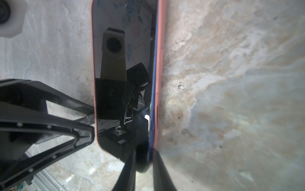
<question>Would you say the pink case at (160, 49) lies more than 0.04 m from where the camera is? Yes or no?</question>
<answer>yes</answer>
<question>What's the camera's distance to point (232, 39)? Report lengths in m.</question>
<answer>0.068 m</answer>
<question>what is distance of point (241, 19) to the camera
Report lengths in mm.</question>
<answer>65 mm</answer>
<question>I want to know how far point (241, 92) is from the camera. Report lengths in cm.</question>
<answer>7.0 cm</answer>
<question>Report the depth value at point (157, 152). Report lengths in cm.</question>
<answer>8.7 cm</answer>
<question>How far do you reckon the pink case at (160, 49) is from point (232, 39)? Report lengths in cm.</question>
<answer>4.6 cm</answer>
